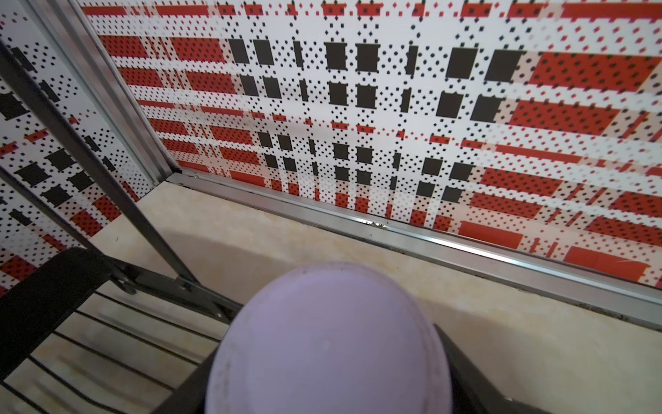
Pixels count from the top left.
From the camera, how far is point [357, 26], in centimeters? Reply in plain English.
Looking through the camera, point [357, 26] is about 20.1 centimeters away.
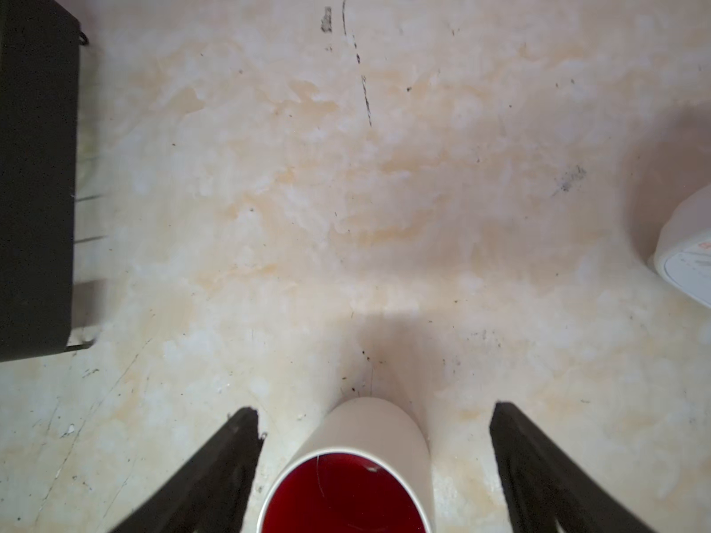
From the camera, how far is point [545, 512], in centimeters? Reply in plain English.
Looking through the camera, point [545, 512] is about 7.0 centimeters away.
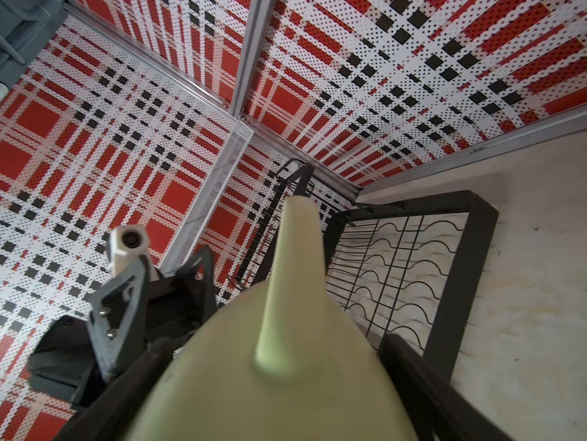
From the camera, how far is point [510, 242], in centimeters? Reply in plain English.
Looking through the camera, point [510, 242] is about 35.0 centimeters away.
